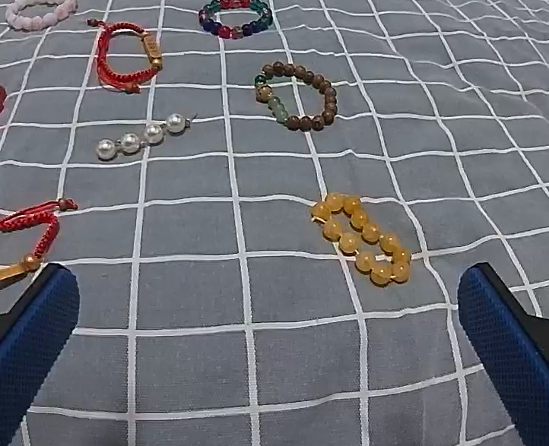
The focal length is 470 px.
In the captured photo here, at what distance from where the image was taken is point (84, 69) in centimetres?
30.7

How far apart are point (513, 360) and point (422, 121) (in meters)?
0.24

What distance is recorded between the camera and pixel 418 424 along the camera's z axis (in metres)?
0.18

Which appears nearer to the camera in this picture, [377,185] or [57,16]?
[377,185]

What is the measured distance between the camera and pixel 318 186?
0.26 m

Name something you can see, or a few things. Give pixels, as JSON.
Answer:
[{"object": "pale pink bead bracelet", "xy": [40, 9]}, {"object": "multicoloured bead bracelet", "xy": [235, 15]}, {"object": "yellow bead bracelet", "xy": [360, 238]}, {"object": "short pearl string", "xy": [134, 141]}, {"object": "brown bead bracelet", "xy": [296, 97]}]

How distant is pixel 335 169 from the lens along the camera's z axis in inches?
10.63

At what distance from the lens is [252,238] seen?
9.01 inches

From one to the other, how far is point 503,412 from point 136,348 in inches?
6.45

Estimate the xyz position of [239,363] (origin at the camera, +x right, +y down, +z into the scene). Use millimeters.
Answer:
(-14, 59, 191)

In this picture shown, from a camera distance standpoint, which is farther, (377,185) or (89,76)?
(89,76)

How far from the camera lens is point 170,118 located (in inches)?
10.92

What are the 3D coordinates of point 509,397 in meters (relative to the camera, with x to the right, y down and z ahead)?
(0.048, 0.039, 0.085)

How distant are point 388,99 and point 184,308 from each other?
206mm

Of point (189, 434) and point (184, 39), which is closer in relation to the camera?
point (189, 434)

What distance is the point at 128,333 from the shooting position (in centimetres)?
19.2

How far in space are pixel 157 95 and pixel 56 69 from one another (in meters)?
0.09

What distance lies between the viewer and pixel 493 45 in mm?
371
